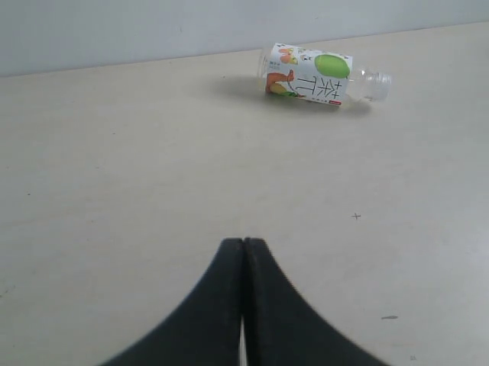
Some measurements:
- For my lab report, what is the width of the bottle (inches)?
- around 2.6 inches
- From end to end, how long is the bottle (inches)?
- around 8.0 inches
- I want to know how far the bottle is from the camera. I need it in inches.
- around 19.8 inches
